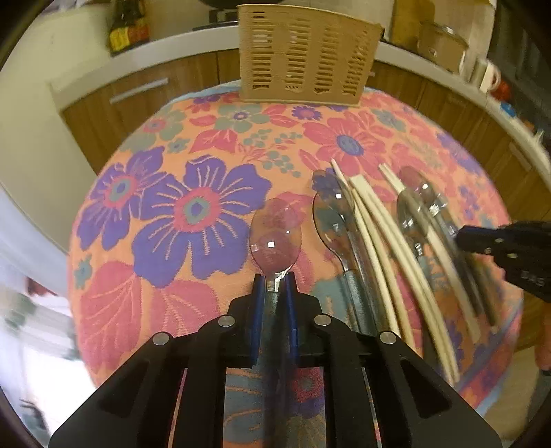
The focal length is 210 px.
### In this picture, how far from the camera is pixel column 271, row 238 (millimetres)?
Around 132 millimetres.

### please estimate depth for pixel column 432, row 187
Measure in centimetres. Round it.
It's about 19 centimetres away.

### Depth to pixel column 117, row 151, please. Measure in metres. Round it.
Close to 0.20 metres.

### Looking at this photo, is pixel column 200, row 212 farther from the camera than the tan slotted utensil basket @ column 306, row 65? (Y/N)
N.

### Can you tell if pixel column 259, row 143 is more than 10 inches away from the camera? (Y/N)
N.

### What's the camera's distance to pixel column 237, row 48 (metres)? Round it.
It's roughly 0.30 metres from the lens.

